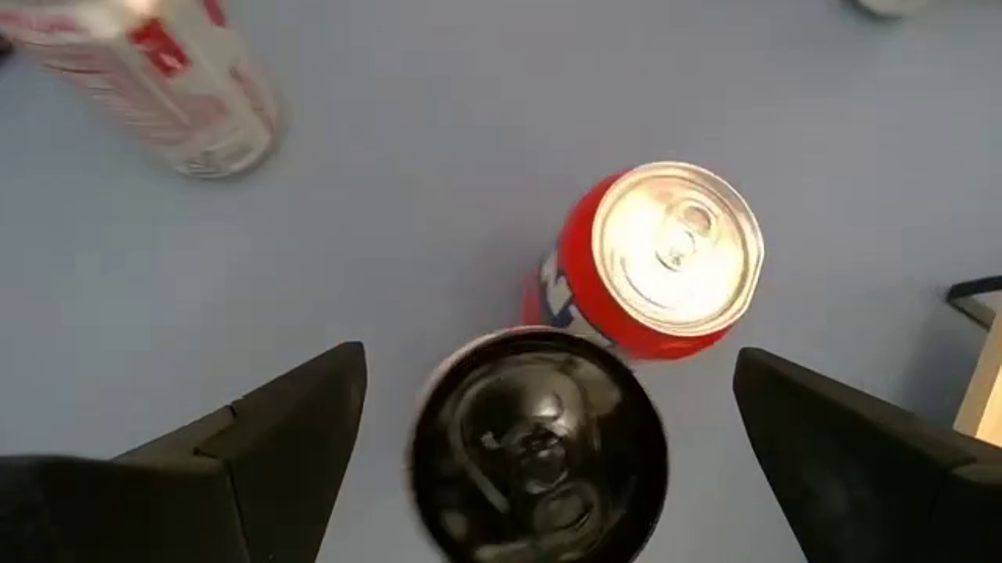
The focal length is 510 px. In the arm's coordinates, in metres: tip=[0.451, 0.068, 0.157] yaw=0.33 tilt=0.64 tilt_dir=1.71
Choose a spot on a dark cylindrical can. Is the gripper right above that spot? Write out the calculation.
Dark cylindrical can: pixel (536, 443)
Going straight down, the gripper lands at: (555, 371)
Gap right in the image ~ -0.004 m
Gap up in the image ~ -0.015 m
Image right, in the arm's axes = (cos(yaw), sin(yaw)) = (cos(0.33), sin(0.33)) = (0.946, 0.324)
Image up, in the arm's axes = (-sin(yaw), cos(yaw)) = (-0.324, 0.946)
Move = gap right * image right + gap up * image up = -0.004 * (0.946, 0.324) + (-0.015) * (-0.324, 0.946) = (0.001, -0.015) m
Goal = tip + move = (0.451, 0.068) + (0.001, -0.015) = (0.452, 0.053) m
Length of the move = sqrt(0.001**2 + (-0.015)**2) = 0.015 m
Lined up (within 0.02 m)? 0.015 < 0.02, so yes
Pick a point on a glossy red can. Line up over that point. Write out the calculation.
Glossy red can: pixel (658, 266)
Going straight down, the gripper lands at: (555, 371)
Gap right in the image ~ 0.039 m
Gap up in the image ~ 0.034 m
Image right, in the arm's axes = (cos(yaw), sin(yaw)) = (cos(0.33), sin(0.33)) = (0.946, 0.324)
Image up, in the arm's axes = (-sin(yaw), cos(yaw)) = (-0.324, 0.946)
Move = gap right * image right + gap up * image up = 0.039 * (0.946, 0.324) + 0.034 * (-0.324, 0.946) = (0.026, 0.045) m
Goal = tip + move = (0.451, 0.068) + (0.026, 0.045) = (0.477, 0.113) m
Length of the move = sqrt(0.026**2 + 0.045**2) = 0.052 m
Already lined up (within 0.02 m)? 0.052 >= 0.02, so no
